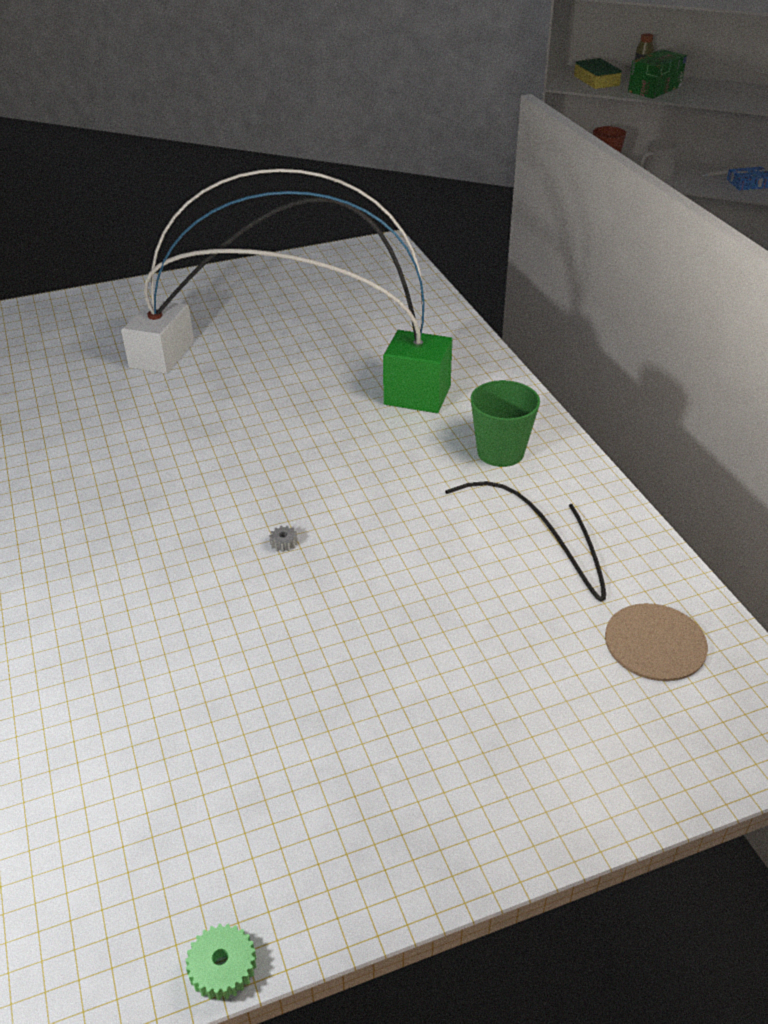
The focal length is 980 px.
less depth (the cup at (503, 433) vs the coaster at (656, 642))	coaster
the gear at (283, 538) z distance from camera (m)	1.11
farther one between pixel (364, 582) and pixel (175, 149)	pixel (175, 149)
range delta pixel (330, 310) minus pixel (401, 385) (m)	0.23
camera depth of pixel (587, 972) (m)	1.42
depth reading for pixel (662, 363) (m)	1.48
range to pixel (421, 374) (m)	1.28
